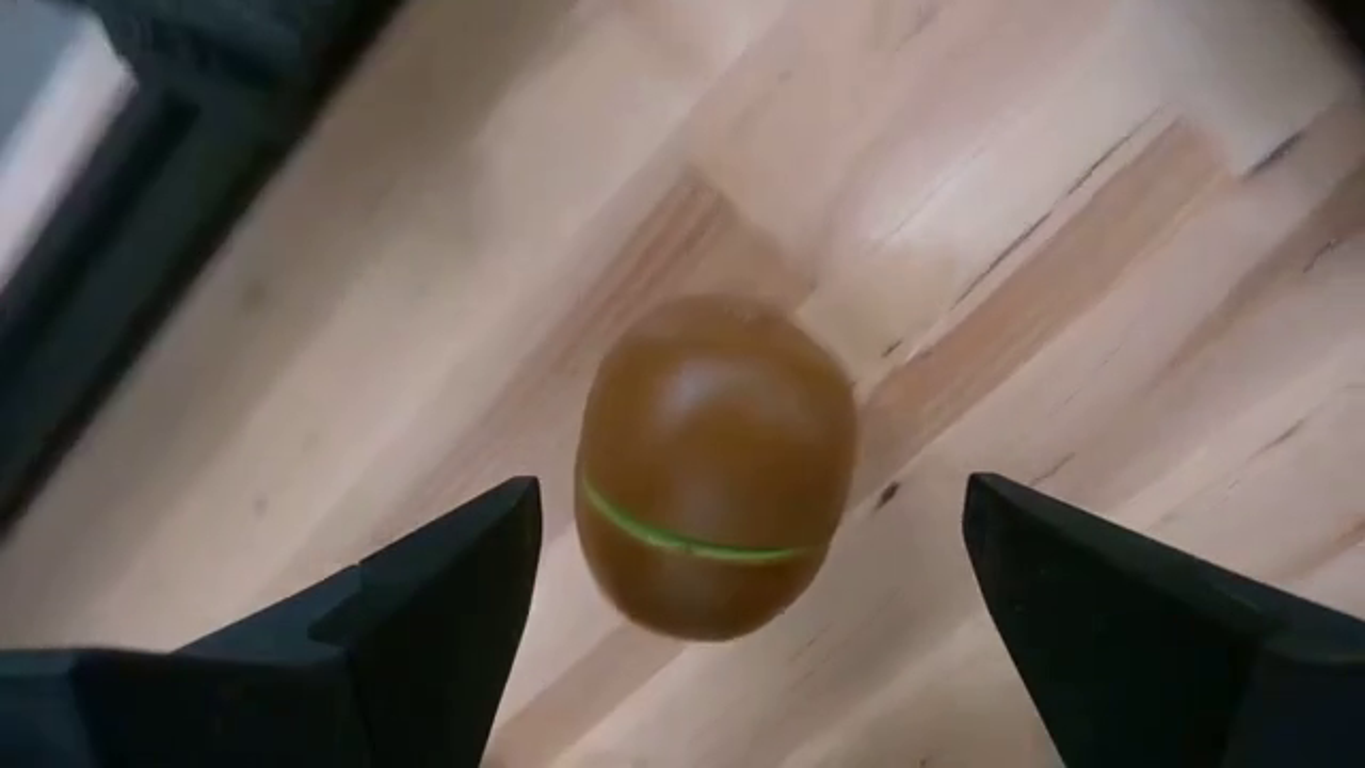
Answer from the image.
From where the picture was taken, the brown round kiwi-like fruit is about 11.2cm away.
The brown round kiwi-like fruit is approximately 4.8cm in width.
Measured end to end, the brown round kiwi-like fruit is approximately 7.0cm.
